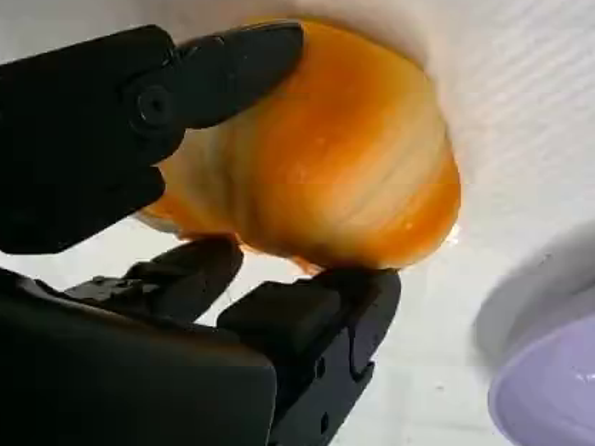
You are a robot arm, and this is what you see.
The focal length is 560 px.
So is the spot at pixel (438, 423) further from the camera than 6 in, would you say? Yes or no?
yes

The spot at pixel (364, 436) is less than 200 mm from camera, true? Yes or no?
no

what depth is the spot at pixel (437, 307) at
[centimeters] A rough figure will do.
That's 23 cm.

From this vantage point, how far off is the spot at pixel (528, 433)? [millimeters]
About 261 mm from the camera.

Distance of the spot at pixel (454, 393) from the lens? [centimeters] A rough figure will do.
Roughly 29 cm from the viewpoint.

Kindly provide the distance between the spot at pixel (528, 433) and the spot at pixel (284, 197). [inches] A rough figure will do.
Looks like 8 in.

